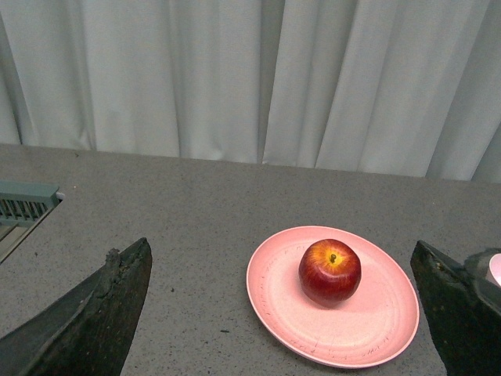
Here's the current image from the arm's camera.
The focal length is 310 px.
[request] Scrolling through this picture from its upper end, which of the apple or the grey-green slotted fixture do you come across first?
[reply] The grey-green slotted fixture
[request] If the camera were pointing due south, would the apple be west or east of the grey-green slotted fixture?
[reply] West
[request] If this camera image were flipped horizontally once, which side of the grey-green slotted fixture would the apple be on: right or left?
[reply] Left
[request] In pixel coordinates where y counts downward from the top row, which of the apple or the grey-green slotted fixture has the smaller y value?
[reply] The grey-green slotted fixture
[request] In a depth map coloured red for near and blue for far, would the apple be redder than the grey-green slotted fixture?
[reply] Yes
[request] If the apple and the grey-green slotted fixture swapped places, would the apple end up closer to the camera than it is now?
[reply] No
